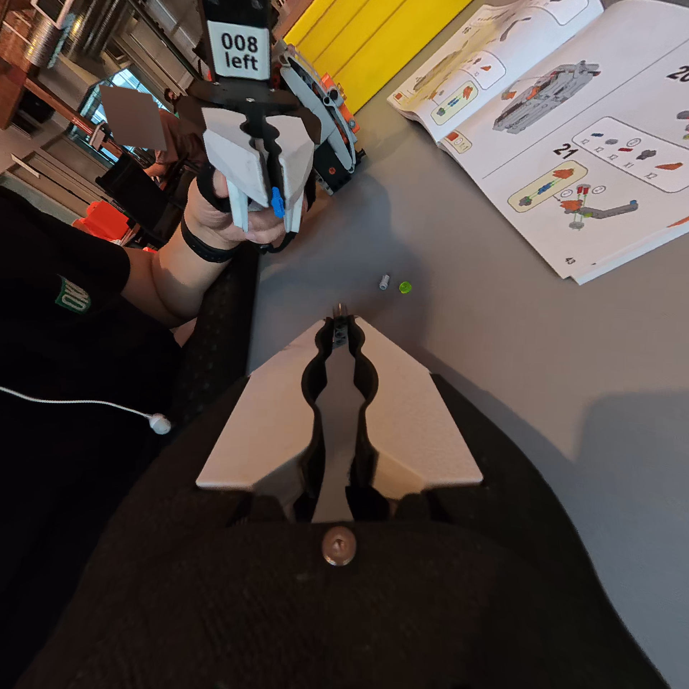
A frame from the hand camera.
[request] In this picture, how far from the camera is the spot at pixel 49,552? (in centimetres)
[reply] 20.6 cm
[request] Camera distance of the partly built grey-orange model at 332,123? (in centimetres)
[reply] 28.1 cm
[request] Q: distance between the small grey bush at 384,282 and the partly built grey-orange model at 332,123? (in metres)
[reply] 0.191 m
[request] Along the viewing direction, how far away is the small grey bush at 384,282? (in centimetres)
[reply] 20.6 cm
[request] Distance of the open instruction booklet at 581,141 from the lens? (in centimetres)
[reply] 16.2 cm
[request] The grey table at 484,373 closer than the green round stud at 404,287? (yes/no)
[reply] Yes
